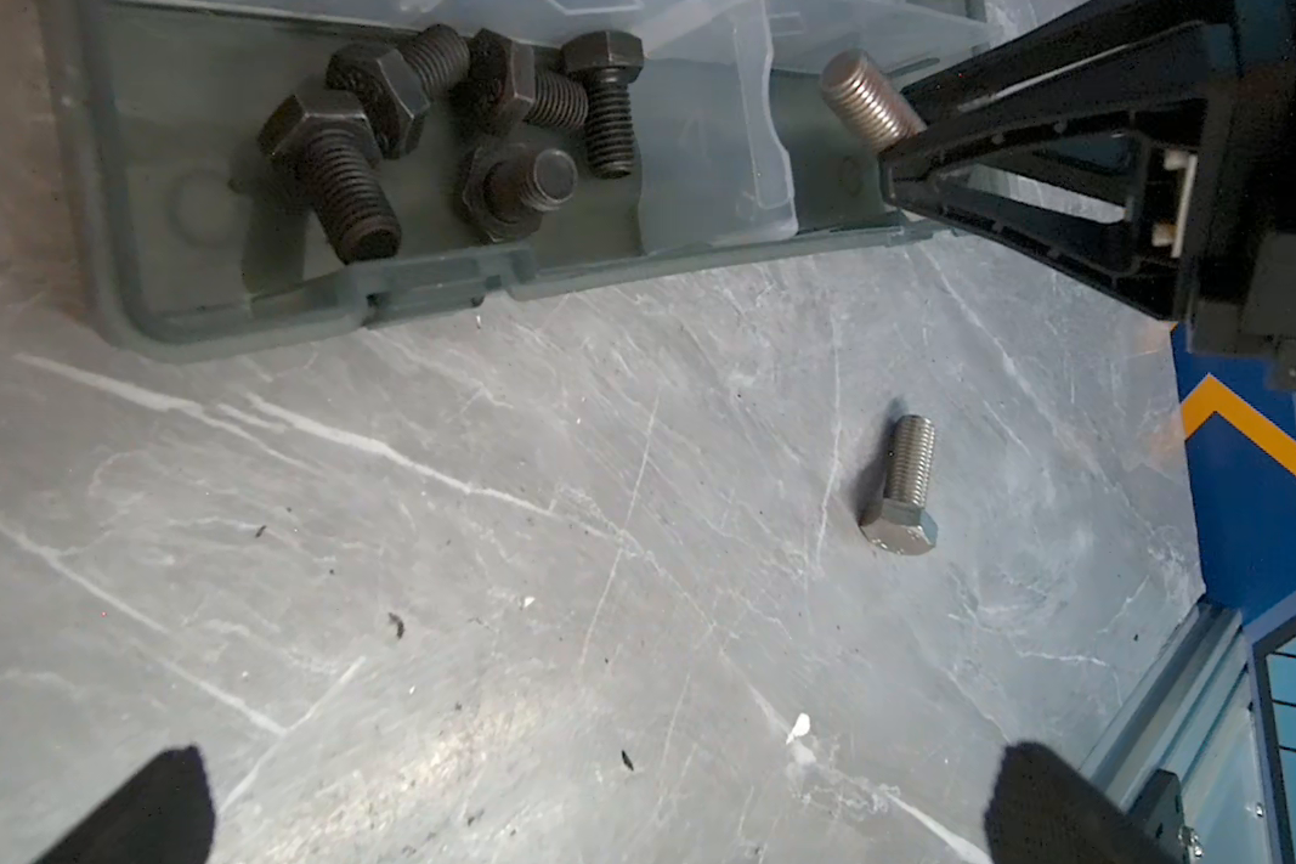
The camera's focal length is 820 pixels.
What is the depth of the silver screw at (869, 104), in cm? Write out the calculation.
True size ≈ 2.8 cm
Edge pixels: (830, 61), (901, 139)
Apparent size = sqrt((901 - 830)^2 + (139 - 61)^2) = 105 px
Depth = focal length * true size / apparent size = 820 * 2.8 / 105 = 21.9 cm
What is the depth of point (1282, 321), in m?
0.176
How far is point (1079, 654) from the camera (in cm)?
44.0
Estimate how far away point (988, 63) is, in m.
0.221
